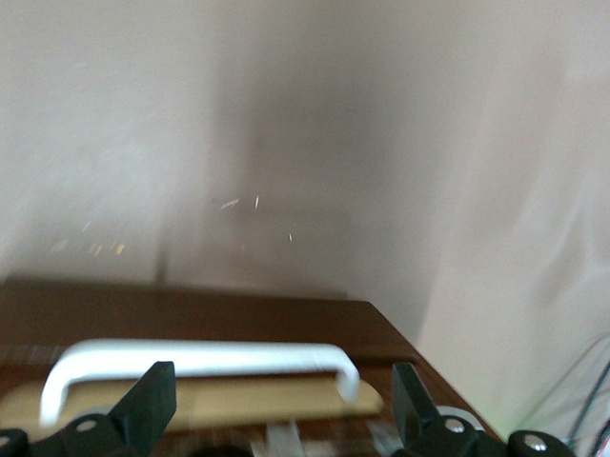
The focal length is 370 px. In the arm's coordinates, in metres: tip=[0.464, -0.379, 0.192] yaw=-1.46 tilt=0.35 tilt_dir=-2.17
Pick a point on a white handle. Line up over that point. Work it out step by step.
White handle: pixel (200, 367)
Where the gripper would land: (240, 237)
Gap right in the picture ≈ -0.038 m
Gap up in the picture ≈ -0.027 m
Picture right, in the arm's axes = (cos(yaw), sin(yaw)) = (cos(-1.46), sin(-1.46)) = (0.111, -0.994)
Picture up, in the arm's axes = (-sin(yaw), cos(yaw)) = (0.994, 0.111)
Move = gap right × picture right + gap up × picture up = -0.038 × (0.111, -0.994) + (-0.027) × (0.994, 0.111) = (-0.031, 0.035) m
Goal = tip + move = (0.464, -0.379) + (-0.031, 0.035) = (0.433, -0.344) m
Length of the move = √((-0.031)² + 0.035²) = 0.047 m
Lined up to begin with (within 0.02 m)? 0.047 ≥ 0.02, so no
